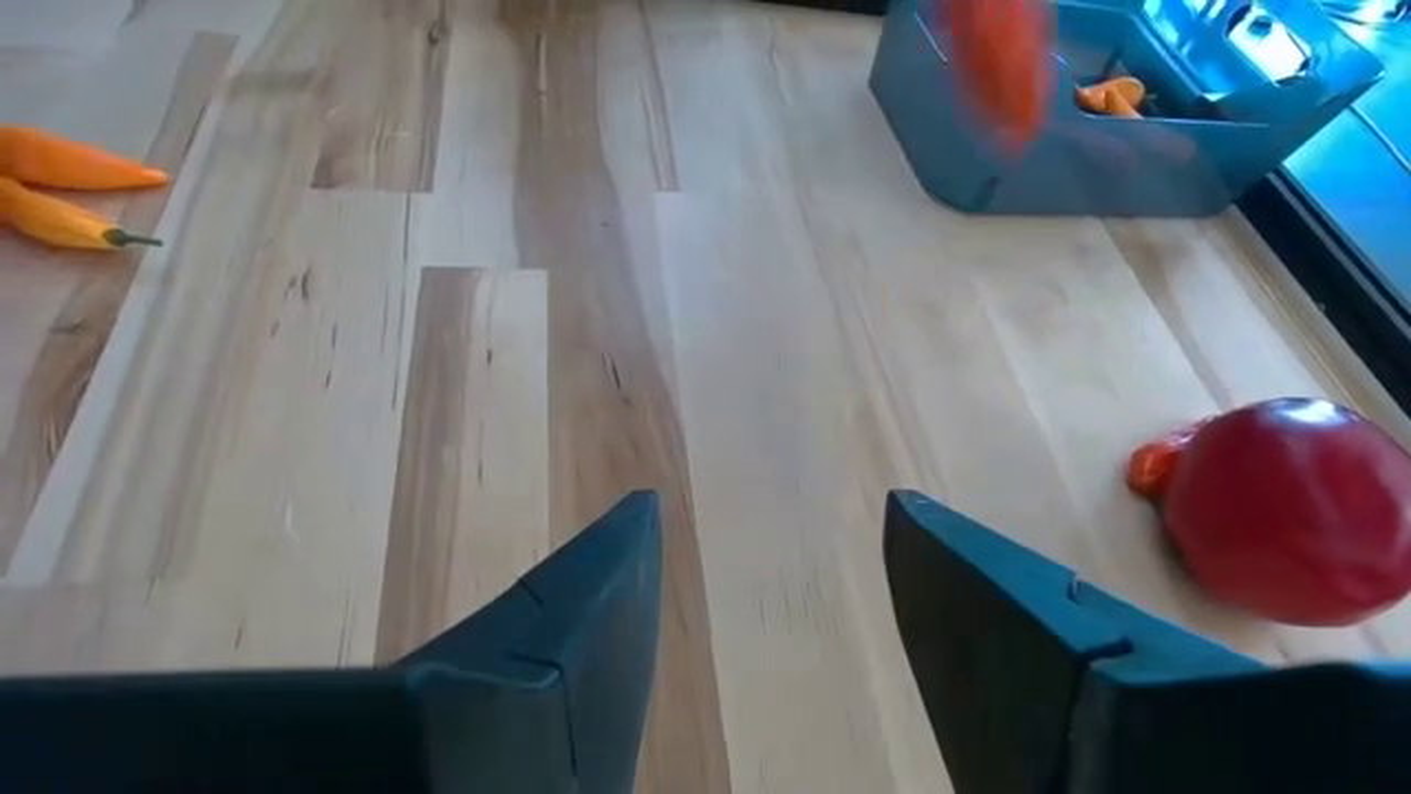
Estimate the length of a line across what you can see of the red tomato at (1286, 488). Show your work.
Actual span ≈ 6.7 cm
Opposite edges: (1286, 400), (1286, 620)
Span in the image = 620 − 400 = 220 px
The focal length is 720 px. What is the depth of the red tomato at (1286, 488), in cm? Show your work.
Distance = focal length × actual span / span in the image = 720 × 6.7 / 220 = 21.9 cm
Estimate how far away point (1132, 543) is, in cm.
24.4
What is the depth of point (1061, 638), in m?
0.06
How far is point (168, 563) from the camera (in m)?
0.18
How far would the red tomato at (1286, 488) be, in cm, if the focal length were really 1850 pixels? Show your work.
Distance = focal length × actual span / span in the image = 1850 × 6.7 / 220 = 56.3 cm
